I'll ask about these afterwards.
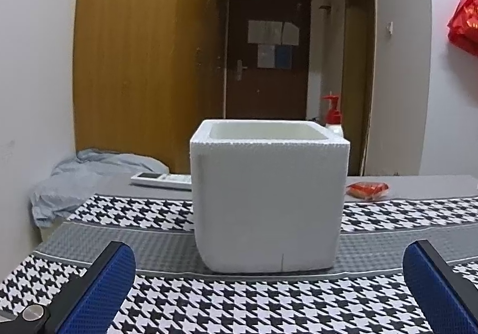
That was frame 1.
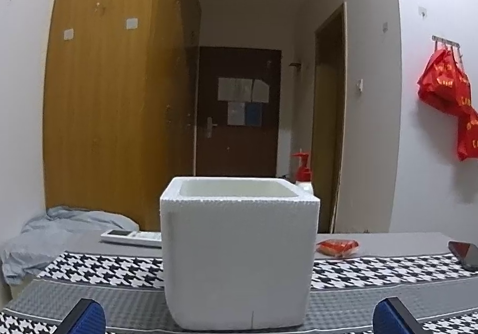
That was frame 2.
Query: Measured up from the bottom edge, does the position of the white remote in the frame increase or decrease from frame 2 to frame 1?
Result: increase
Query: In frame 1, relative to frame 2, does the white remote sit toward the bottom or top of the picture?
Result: top
